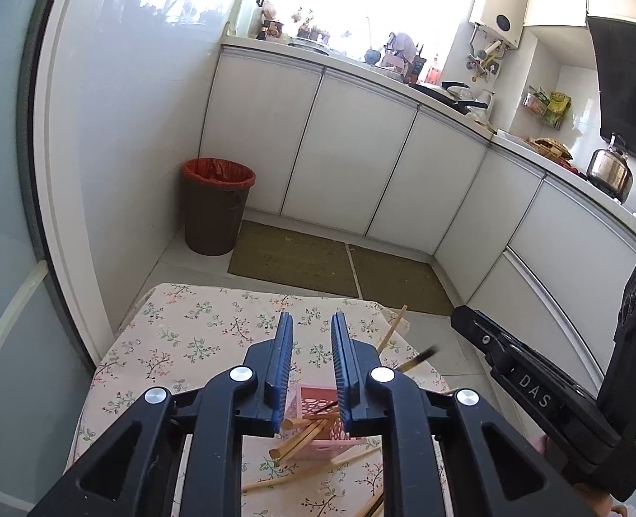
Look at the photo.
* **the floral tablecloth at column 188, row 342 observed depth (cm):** 39.4
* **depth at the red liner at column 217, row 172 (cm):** 98.9
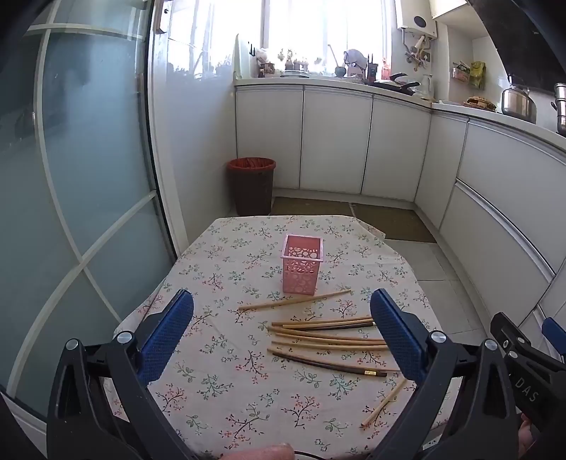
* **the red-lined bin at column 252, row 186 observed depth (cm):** 110.8
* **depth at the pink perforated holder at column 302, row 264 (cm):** 40.2
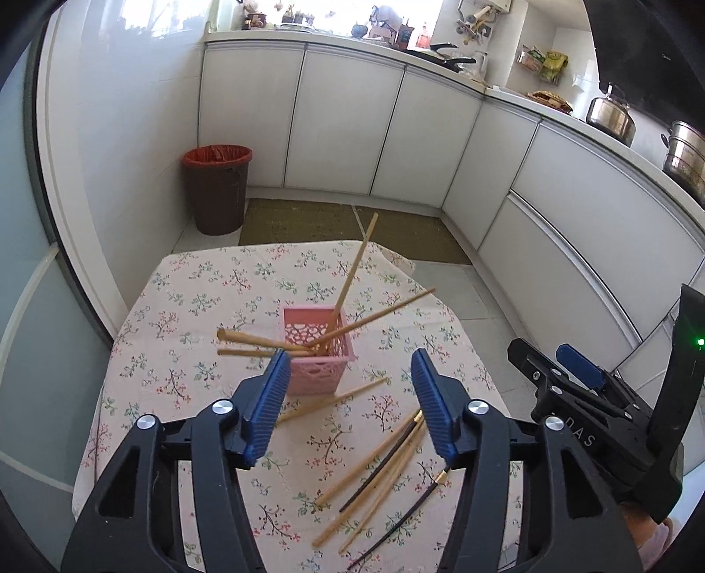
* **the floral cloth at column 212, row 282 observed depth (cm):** 43.4
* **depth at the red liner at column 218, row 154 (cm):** 88.7
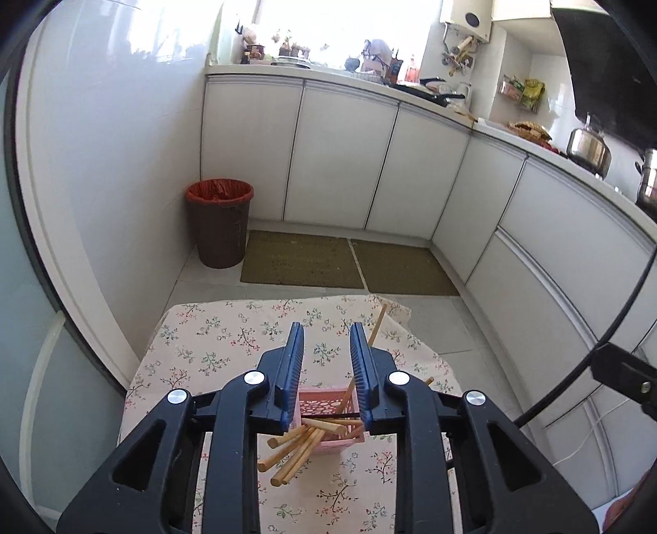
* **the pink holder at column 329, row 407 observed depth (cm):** 30.1
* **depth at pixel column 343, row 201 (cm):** 114.9
